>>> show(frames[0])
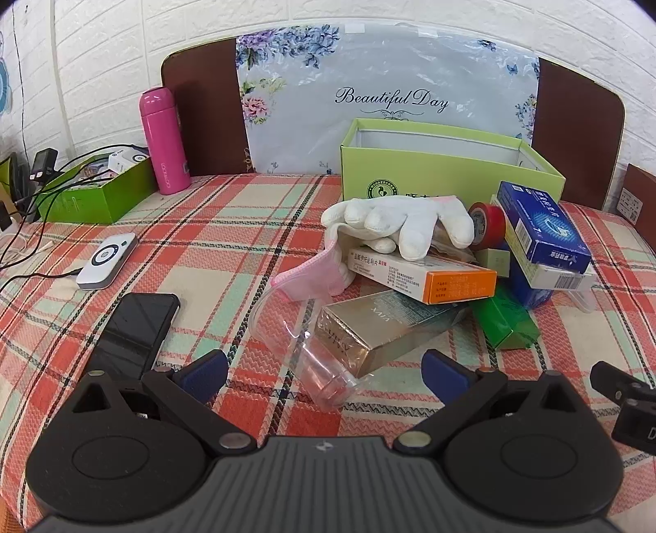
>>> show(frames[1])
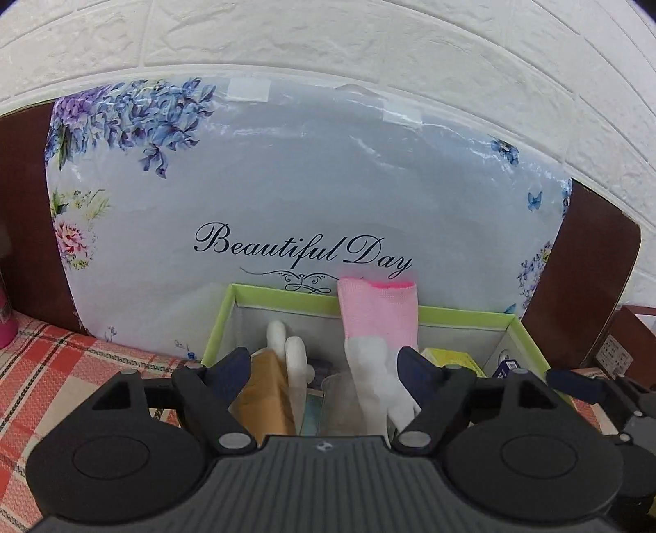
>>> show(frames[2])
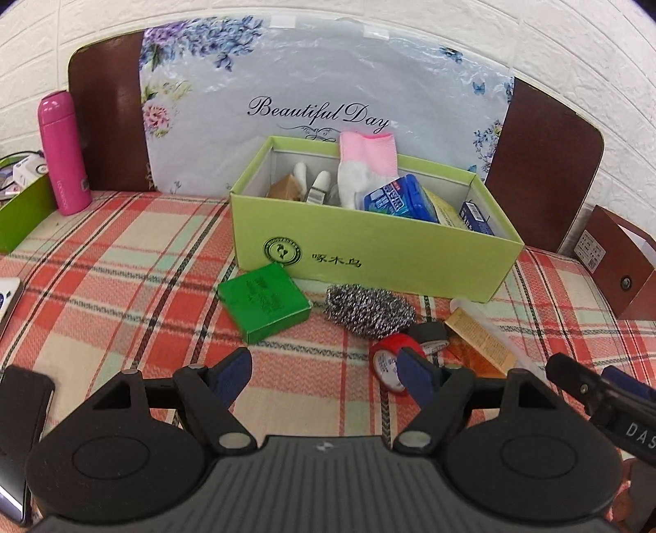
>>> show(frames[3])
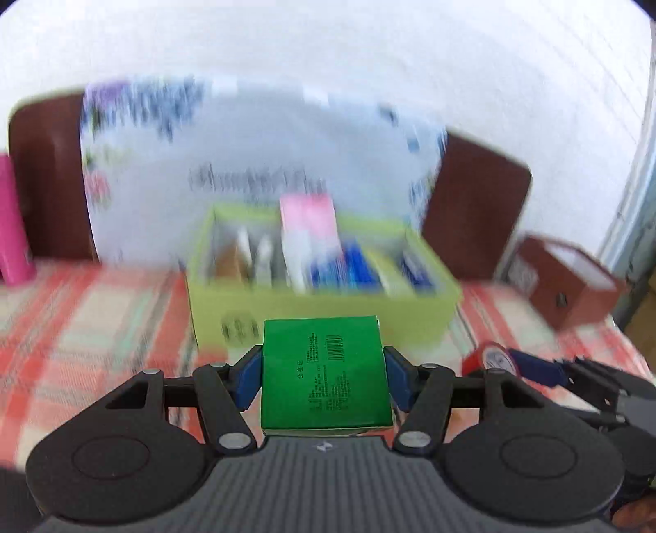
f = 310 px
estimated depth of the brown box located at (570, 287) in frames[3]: 40.1 centimeters
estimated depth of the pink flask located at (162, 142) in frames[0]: 43.4 centimeters
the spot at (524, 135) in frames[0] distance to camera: 37.8 centimeters
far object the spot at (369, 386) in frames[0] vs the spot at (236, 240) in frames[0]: The spot at (236, 240) in frames[0]
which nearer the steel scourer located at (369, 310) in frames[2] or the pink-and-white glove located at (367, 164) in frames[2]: The steel scourer
